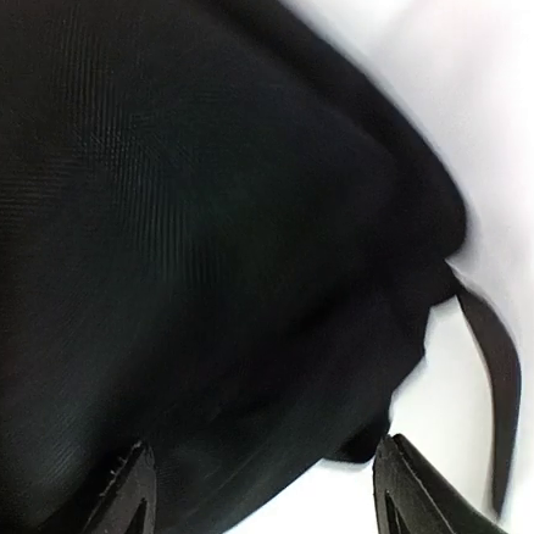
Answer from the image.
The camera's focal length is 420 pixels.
(1) Which direction and how far sideways to align the fingertips with the bag located at column 172, row 234 (centimetres)? Roughly is fine. Don't use digits.
Solution: Left by three centimetres
(2) For pointing straight at the bag located at column 172, row 234, is the needed shift up or down in the camera frame?
Solution: Up
(3) What's the depth to the bag located at column 172, row 234 (centimetres)? Roughly is fine. Don't use digits.
Solution: Ten centimetres
